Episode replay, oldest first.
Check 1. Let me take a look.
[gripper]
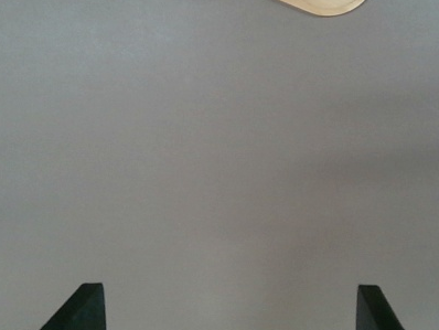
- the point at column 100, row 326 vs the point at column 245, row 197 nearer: point at column 100, row 326
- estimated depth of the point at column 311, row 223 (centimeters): 64
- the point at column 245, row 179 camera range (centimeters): 63
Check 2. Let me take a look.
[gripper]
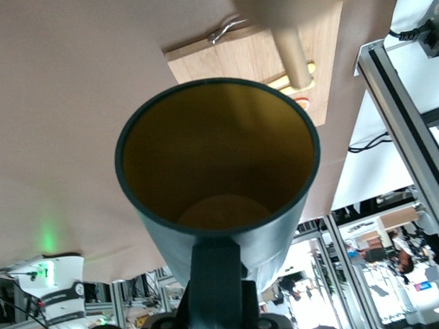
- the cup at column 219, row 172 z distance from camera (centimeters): 19
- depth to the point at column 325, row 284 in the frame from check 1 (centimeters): 66
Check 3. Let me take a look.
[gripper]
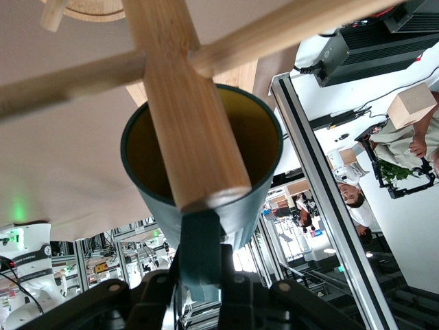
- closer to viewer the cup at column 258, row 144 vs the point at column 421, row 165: cup at column 258, row 144
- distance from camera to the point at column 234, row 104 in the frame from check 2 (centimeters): 16
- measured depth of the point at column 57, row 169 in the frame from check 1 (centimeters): 65
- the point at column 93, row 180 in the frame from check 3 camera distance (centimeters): 83
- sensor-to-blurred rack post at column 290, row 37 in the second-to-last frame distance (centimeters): 46
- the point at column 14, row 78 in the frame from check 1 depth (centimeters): 62
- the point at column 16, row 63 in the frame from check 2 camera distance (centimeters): 42
